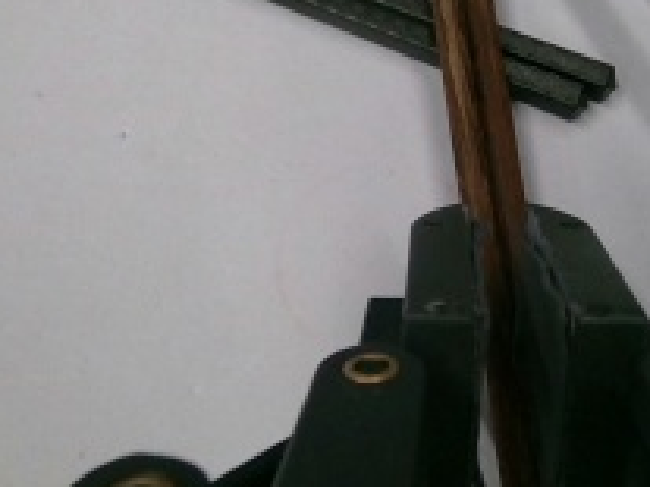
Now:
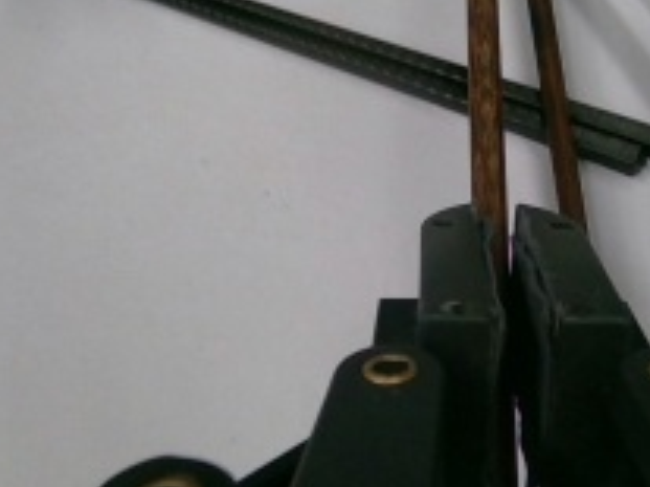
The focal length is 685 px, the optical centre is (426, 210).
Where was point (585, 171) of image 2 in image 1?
[519, 114]
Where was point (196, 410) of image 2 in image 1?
[34, 418]
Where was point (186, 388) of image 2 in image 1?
[20, 390]
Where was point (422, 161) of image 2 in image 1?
[320, 99]
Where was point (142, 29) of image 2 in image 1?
out of view
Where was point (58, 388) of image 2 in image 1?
out of view
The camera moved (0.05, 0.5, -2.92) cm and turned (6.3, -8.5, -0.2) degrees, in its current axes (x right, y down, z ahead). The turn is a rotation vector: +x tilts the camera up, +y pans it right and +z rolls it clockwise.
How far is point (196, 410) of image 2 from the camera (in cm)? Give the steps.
In image 1: (34, 418)
Lens distortion: small
With the camera's turn undone = (34, 418) rotated by (-6.3, 8.5, 0.2) degrees = (146, 484)
Parallax in y = 484 - 410 = 74 px
Pixels from centre = 484 - 210 = 274 px
Depth = (focal length * move down - pixels from centre * move ahead) / parallax = (685 * 0.5 - 274 * (-2.92)) / 74 = (342.5 - (-800.08)) / 74 = 1142.58 / 74 = 15.4 cm
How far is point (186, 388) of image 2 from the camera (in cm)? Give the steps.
In image 1: (20, 390)
Lens distortion: small
With the camera's turn undone = (20, 390) rotated by (-6.3, 8.5, 0.2) degrees = (135, 456)
Parallax in y = 456 - 388 = 68 px
Pixels from centre = 456 - 210 = 246 px
Depth = (focal length * move down - pixels from centre * move ahead) / parallax = (685 * 0.5 - 246 * (-2.92)) / 68 = (342.5 - (-718.32)) / 68 = 1060.82 / 68 = 15.6 cm
